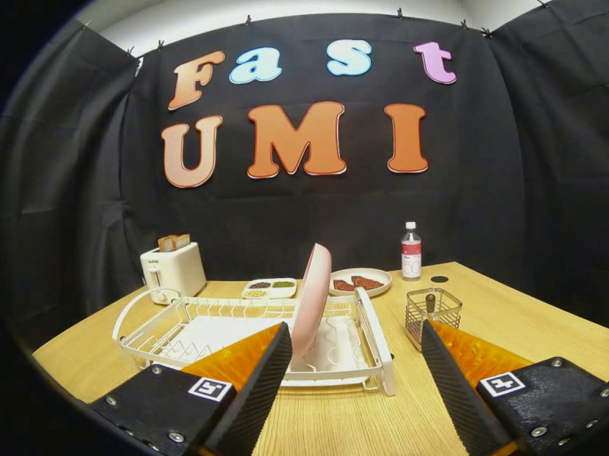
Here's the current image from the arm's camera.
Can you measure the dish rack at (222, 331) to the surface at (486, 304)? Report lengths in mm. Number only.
563

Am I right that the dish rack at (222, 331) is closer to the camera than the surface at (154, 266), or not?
yes

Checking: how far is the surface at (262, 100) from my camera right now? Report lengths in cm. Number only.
83.2

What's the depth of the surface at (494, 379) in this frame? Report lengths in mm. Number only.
57

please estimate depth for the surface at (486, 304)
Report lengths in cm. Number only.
44.3

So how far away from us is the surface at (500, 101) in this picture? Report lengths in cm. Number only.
70.8

